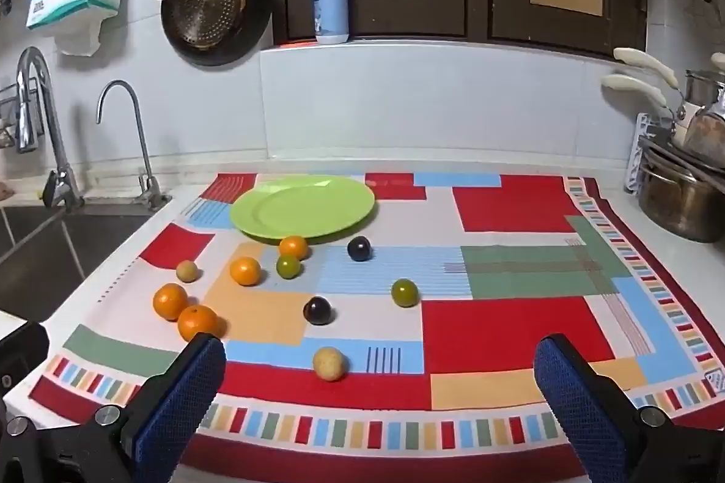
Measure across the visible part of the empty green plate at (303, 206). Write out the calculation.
Physical span ~ 21.8 cm
Edges: (229, 211), (375, 203)
Apparent span = sqrt((375 - 229)**2 + (211 - 203)**2) = 146 px
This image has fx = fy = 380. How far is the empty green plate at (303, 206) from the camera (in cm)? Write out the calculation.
Distance from the camera = focal length * physical span / apparent span = 380 * 21.8 / 146 = 56.7 cm
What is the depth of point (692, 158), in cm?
43.9
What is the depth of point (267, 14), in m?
0.546
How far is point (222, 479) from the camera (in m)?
0.199
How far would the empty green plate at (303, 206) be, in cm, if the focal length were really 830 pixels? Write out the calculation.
Distance from the camera = focal length * physical span / apparent span = 830 * 21.8 / 146 = 123.9 cm
